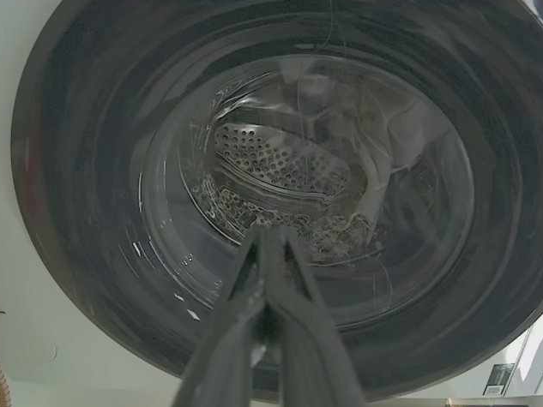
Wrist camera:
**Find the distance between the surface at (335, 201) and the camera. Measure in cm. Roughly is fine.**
42 cm.

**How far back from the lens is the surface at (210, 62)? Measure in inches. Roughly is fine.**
12 in.

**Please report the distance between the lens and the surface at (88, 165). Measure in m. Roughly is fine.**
0.34 m.

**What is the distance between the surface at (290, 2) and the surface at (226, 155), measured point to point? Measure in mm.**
162 mm.

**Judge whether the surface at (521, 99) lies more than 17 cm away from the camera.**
Yes.

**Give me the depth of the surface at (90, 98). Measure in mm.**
311 mm.

